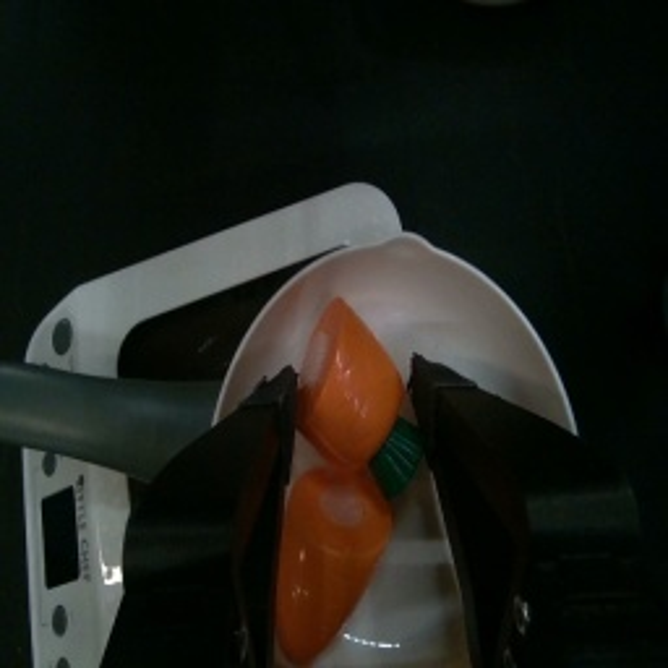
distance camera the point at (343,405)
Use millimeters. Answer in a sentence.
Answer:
The estimated depth of the point at (343,405) from the camera is 125 millimeters.
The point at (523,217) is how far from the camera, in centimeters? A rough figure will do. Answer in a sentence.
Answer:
The camera sees the point at (523,217) at a depth of 20 centimeters.
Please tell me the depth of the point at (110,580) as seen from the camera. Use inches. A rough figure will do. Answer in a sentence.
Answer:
Relative to the camera, the point at (110,580) sits at a depth of 6 inches.
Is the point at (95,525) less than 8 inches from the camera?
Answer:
Yes
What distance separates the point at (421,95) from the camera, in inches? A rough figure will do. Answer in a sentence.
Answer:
The depth of the point at (421,95) is 8 inches.
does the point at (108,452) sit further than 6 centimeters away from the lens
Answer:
Yes
